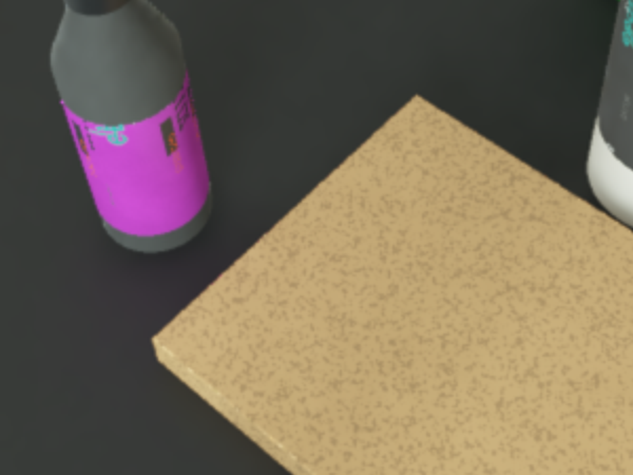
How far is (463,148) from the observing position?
0.624 m

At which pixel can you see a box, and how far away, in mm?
(465, 364), 558 mm

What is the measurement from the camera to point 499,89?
2.201 ft

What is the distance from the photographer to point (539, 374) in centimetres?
55.4

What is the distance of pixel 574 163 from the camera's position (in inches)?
25.26

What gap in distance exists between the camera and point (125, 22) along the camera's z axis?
51.4 centimetres

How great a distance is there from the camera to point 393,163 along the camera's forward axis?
621 mm

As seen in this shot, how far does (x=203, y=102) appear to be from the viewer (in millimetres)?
677

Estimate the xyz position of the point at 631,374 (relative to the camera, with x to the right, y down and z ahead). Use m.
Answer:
(0.136, 0.059, 0.551)

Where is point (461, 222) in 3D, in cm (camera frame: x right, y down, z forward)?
(6.8, -0.7, 60.0)

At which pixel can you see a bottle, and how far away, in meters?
(129, 102), 0.531 meters

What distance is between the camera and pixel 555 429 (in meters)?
0.539
